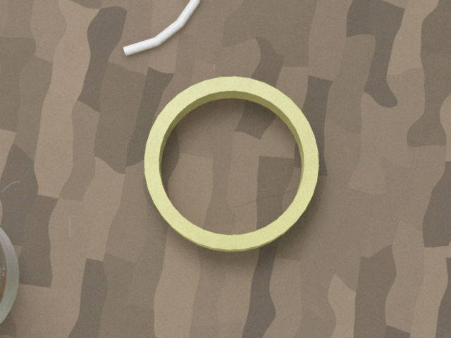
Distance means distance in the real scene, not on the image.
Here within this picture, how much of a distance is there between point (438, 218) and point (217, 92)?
0.450 ft

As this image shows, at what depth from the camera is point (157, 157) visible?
68.5cm

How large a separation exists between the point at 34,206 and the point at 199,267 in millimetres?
95

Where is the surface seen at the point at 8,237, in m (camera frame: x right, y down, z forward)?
(-0.116, 0.037, 0.702)

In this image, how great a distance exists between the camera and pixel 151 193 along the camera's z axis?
683 millimetres

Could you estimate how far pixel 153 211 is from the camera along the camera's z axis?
70.6 centimetres

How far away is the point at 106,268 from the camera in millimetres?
702

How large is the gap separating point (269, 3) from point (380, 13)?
0.061 metres

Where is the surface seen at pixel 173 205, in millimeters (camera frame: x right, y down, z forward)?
(-27, 19, 682)

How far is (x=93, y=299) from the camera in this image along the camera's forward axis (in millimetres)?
700

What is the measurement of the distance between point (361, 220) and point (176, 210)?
10.2 centimetres

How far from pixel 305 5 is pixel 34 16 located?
0.148 metres

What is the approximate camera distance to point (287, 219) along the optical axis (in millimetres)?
681

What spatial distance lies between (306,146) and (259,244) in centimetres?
5.7

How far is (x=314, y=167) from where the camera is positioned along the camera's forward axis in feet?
2.244

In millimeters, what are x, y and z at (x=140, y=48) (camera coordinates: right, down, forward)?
(-46, -65, 711)

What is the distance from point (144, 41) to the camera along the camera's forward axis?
712mm

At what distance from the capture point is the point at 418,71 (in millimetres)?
714
